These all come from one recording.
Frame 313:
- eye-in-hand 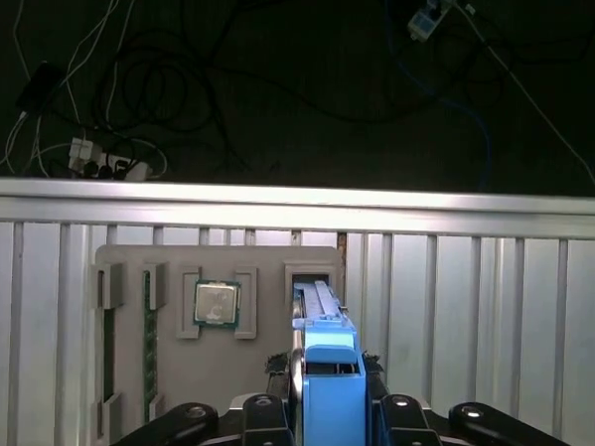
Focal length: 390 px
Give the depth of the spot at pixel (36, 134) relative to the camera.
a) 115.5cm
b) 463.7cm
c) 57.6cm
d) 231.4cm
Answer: a)
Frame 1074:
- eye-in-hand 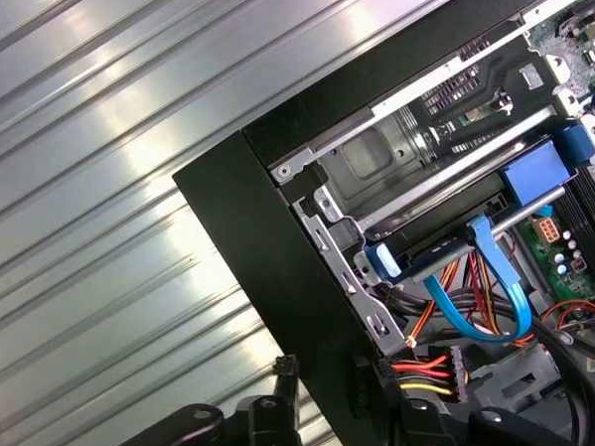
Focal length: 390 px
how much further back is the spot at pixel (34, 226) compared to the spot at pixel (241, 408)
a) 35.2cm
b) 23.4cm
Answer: b)
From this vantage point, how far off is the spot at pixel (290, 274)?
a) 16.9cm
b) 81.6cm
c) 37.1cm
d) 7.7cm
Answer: a)
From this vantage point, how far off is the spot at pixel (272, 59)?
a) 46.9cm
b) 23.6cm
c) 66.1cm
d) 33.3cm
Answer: d)
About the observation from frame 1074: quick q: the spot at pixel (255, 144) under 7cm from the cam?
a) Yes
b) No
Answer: b)
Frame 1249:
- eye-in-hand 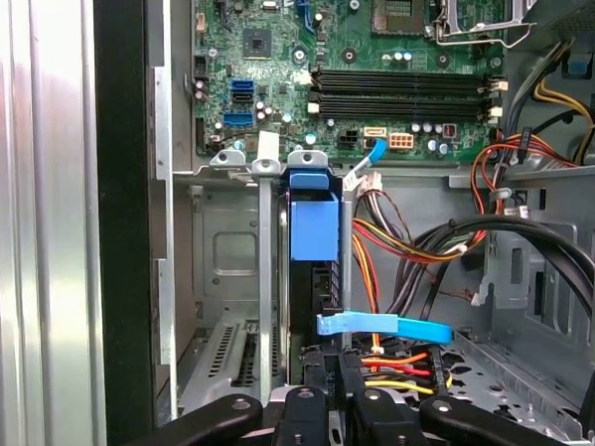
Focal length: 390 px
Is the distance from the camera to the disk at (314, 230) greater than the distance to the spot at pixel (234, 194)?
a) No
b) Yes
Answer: a)
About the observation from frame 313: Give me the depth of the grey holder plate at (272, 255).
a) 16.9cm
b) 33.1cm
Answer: b)
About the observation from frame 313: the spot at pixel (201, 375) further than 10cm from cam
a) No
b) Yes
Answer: b)
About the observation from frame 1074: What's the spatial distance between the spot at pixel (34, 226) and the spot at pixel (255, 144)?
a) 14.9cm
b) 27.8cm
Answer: b)
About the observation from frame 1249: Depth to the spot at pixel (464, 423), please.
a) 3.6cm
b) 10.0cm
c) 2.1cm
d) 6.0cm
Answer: b)
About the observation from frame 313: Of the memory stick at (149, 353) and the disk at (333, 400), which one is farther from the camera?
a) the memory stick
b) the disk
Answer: a)
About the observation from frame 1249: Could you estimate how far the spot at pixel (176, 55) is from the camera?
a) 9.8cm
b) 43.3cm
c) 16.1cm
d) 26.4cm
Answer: d)
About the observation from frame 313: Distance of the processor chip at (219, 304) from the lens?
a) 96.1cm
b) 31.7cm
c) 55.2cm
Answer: b)
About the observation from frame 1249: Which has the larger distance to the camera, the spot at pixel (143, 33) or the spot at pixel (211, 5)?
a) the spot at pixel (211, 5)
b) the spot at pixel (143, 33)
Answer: a)
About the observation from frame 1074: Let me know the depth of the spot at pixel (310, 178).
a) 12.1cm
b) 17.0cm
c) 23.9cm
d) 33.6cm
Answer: b)
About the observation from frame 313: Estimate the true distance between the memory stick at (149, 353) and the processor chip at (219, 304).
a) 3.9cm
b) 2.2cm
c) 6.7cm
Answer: c)
